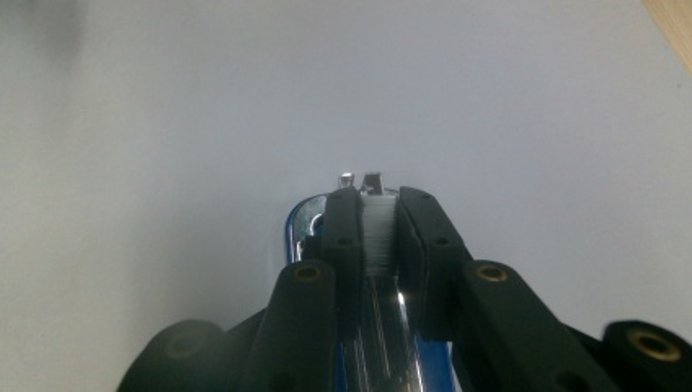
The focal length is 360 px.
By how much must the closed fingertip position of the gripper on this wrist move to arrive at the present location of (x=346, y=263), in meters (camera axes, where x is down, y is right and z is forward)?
(0.008, -0.009, -0.038)

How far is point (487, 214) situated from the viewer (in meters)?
0.162

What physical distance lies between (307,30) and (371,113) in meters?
0.066

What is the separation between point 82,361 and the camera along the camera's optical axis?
5.15 inches

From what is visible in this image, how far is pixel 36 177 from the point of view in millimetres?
158

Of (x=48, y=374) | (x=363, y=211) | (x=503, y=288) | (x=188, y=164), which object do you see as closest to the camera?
(x=503, y=288)

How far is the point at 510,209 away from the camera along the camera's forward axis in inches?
6.45

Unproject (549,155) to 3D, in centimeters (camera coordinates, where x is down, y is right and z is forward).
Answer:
(-2.0, 10.2, 17.6)

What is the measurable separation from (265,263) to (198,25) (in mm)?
143

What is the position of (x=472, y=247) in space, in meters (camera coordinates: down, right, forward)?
(0.023, 0.056, 0.156)

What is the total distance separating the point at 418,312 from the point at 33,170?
18.2cm

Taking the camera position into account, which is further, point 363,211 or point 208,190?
point 208,190

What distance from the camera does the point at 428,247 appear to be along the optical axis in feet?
0.239

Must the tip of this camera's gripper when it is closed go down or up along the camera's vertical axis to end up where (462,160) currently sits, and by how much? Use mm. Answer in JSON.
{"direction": "up", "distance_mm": 23}

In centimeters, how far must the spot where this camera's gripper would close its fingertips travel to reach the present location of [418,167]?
6.7

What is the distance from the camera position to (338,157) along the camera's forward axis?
170mm

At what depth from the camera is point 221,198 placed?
15.9cm

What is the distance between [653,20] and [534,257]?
18.3cm

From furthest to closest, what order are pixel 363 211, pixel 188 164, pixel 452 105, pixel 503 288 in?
pixel 452 105
pixel 188 164
pixel 363 211
pixel 503 288

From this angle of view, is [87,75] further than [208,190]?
Yes

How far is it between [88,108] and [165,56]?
4.6 cm

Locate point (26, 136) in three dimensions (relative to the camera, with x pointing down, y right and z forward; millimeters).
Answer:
(-28, -150, 166)

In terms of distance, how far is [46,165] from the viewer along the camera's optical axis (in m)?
0.161

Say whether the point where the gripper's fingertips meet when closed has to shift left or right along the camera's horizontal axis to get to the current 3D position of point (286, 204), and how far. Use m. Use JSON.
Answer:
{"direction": "left", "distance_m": 0.035}

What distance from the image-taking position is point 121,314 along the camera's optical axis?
13.8 cm

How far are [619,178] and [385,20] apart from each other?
0.150 meters

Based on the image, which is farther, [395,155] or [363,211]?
[395,155]
